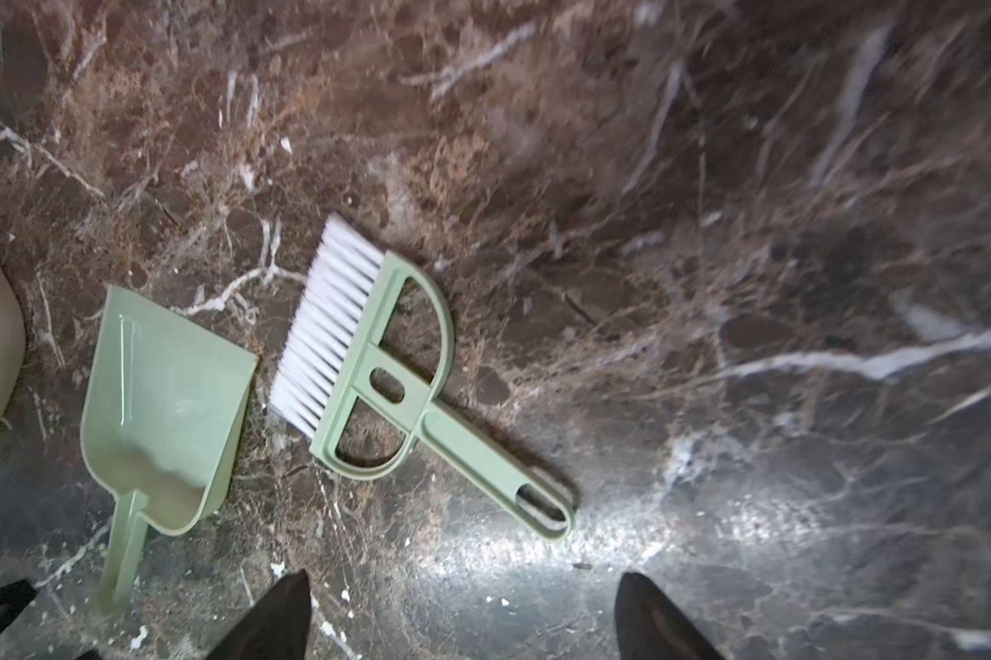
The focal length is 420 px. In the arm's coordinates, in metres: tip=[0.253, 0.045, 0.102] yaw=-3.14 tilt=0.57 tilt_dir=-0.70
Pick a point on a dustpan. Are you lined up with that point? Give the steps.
Dustpan: pixel (168, 386)
Going straight down, the gripper lands at: (552, 459)
Offset right in the picture ≈ -0.250 m
Offset up in the picture ≈ 0.010 m
Picture right, in the arm's axes = (cos(yaw), sin(yaw)) = (cos(-3.14), sin(-3.14)) = (-1.000, -0.002)
Picture up, in the arm's axes = (-sin(yaw), cos(yaw)) = (0.002, -1.000)
Move = offset right · picture right + offset up · picture up = -0.250 · (-1.000, -0.002) + 0.010 · (0.002, -1.000) = (0.250, -0.009) m
Goal = tip + move = (0.253, 0.045) + (0.250, -0.009) = (0.503, 0.036) m
Length of the move = √(0.250² + (-0.009)²) = 0.250 m
Lined up (within 0.02 m)? 0.250 ≥ 0.02, so no
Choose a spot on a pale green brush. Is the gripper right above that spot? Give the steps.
Pale green brush: pixel (332, 358)
Going straight down, the gripper lands at: (552, 459)
Offset right in the picture ≈ -0.111 m
Offset up in the picture ≈ 0.035 m
Picture right, in the arm's axes = (cos(yaw), sin(yaw)) = (cos(-3.14), sin(-3.14)) = (-1.000, -0.002)
Picture up, in the arm's axes = (-sin(yaw), cos(yaw)) = (0.002, -1.000)
Move = offset right · picture right + offset up · picture up = -0.111 · (-1.000, -0.002) + 0.035 · (0.002, -1.000) = (0.111, -0.035) m
Goal = tip + move = (0.253, 0.045) + (0.111, -0.035) = (0.364, 0.010) m
Length of the move = √(0.111² + (-0.035)²) = 0.116 m
Lined up (within 0.02 m)? 0.116 ≥ 0.02, so no
